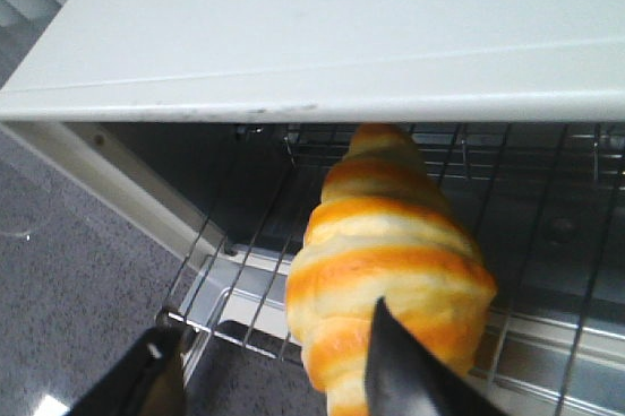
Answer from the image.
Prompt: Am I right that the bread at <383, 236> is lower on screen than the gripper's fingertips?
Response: no

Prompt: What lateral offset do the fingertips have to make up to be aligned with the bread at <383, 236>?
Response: 40 millimeters to the right

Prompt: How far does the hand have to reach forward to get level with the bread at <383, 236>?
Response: 84 millimeters

